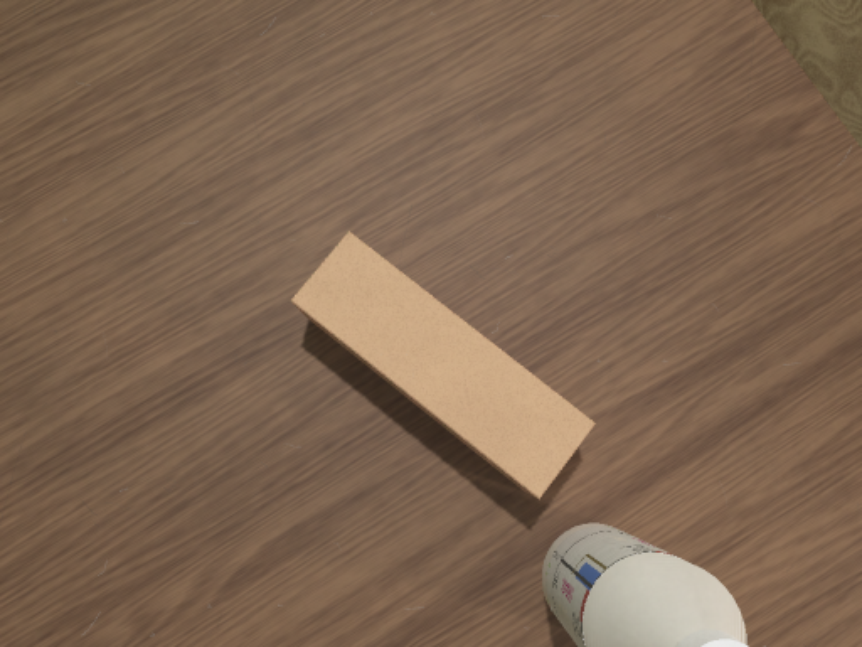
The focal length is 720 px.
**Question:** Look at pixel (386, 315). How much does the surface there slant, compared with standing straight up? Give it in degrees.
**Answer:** approximately 90°

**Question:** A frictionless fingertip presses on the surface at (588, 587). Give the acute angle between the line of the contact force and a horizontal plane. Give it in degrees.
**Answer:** approximately 0°

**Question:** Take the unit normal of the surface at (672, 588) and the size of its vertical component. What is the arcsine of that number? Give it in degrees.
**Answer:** approximately 26°

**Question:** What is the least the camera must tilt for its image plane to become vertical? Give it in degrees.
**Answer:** approximately 81°

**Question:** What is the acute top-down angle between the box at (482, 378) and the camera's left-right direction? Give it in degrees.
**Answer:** approximately 38°

